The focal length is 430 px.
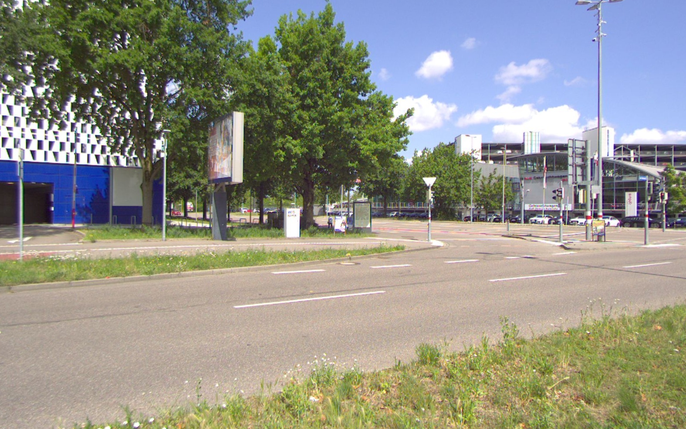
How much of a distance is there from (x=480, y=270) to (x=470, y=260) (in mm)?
2423

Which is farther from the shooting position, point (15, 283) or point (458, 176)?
point (458, 176)

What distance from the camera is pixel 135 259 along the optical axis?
35.4 ft

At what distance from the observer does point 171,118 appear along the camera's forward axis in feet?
69.5

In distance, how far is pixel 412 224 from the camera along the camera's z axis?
154 ft

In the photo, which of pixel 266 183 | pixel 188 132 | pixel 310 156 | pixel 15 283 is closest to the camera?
pixel 15 283

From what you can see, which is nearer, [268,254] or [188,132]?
[268,254]

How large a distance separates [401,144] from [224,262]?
2265 cm

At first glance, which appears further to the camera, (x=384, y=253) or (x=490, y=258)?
(x=384, y=253)

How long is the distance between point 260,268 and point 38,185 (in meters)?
33.9

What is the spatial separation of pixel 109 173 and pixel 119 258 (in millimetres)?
20250

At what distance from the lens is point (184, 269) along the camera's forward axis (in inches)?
391

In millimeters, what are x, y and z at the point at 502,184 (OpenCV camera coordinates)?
(23674, -4388, 65106)

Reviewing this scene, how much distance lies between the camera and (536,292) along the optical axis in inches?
320

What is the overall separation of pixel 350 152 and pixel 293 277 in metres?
20.6

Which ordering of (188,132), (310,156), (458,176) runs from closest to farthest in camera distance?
1. (188,132)
2. (310,156)
3. (458,176)

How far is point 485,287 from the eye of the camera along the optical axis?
8697mm

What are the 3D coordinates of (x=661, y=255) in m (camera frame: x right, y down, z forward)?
(11.14, 1.38, 15.68)

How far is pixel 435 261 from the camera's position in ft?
43.2

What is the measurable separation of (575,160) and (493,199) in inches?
1391

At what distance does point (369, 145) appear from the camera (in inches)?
1079

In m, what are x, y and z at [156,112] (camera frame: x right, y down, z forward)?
(-9.41, -4.94, 21.05)

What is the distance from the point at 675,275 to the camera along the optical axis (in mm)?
10838
